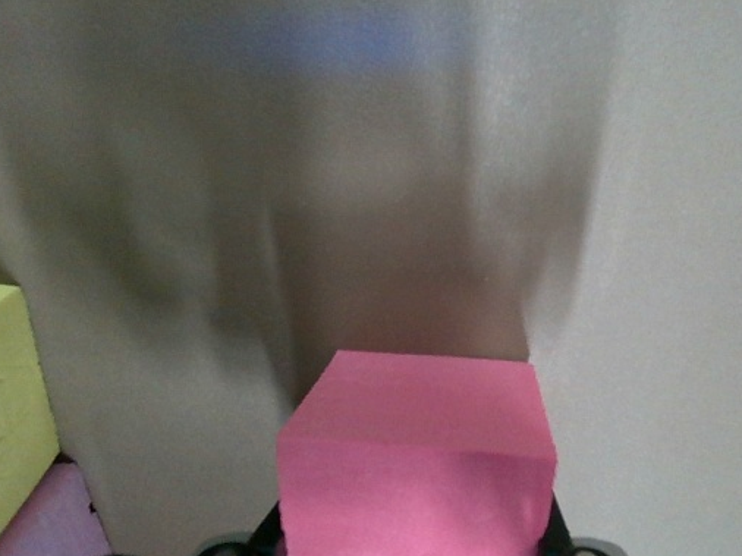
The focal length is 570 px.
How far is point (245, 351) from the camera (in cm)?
16.6
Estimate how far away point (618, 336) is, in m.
0.17
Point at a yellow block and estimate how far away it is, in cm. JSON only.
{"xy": [21, 442], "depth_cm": 15.8}
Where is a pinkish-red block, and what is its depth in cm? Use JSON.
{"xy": [415, 459], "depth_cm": 11.7}
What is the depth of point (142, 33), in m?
0.12
